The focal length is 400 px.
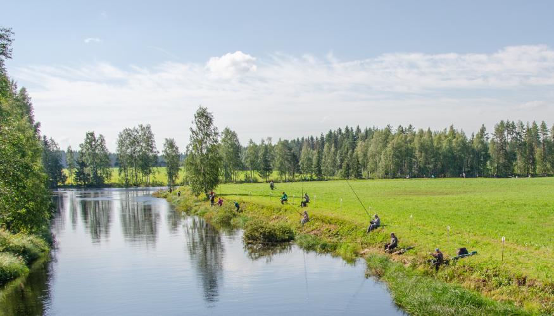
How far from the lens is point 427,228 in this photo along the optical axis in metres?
33.5

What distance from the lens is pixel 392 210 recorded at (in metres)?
44.7

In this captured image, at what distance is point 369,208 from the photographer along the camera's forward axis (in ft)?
146

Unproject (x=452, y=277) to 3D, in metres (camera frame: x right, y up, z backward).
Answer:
(10.44, -7.10, -23.80)

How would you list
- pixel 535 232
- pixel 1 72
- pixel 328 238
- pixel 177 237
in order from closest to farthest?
pixel 1 72 < pixel 535 232 < pixel 328 238 < pixel 177 237

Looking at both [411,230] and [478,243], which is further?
[411,230]

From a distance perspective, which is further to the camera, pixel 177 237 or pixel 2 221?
pixel 177 237

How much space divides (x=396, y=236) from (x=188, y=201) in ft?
168

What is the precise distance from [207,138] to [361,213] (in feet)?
134

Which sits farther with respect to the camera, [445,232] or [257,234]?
[257,234]

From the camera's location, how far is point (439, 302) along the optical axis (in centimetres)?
2072

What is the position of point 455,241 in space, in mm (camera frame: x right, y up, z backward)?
(12772, -6001, -28594)

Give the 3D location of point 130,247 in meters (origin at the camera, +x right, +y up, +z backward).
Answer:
(-14.91, -9.13, -40.75)

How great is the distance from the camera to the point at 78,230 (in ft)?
170

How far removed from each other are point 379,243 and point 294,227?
12.5 m

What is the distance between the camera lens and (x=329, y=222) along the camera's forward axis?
40656 mm

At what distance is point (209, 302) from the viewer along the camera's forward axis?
2392cm

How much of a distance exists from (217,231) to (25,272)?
73.4ft

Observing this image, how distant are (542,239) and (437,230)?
280 inches

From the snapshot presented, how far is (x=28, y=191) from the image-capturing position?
29750mm

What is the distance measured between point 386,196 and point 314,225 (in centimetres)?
2566

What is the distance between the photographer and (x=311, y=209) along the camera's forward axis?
48.5 m

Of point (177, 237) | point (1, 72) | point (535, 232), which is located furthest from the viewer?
point (177, 237)
